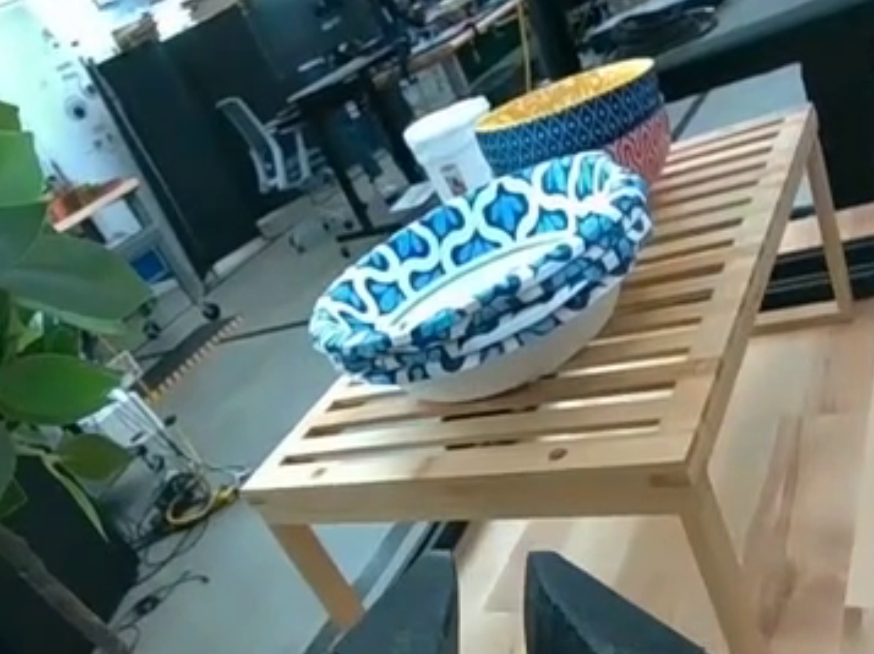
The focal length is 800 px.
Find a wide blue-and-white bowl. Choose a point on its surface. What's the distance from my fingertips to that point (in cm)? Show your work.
Where the fingertips would meet: at (492, 585), depth: about 11.0 cm
Wide blue-and-white bowl: at (527, 231), depth: about 46.2 cm
Forward = object depth - fingertip depth = 46.2 - 11.0 = 35.2 cm
Right of the fingertips: about 5.3 cm
Down from the fingertips: about -14.4 cm
Total distance = sqrt(forward^2 + right^2 + down^2) = sqrt(35.2^2 + 5.3^2 + (-14.4)^2) = 38.4 cm
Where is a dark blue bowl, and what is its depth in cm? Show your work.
Pixel: (588, 109)
Opposite edges: (480, 148), (659, 88)
Size in the image = sqrt((659 - 480)^2 + (148 - 88)^2) = 189 px
Actual size: about 11.2 cm
Depth = focal length * actual size / size in the image = 800 * 11.2 / 189 = 47.4 cm
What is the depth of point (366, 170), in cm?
518.6
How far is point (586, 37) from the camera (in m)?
1.14
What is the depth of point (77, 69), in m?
5.24
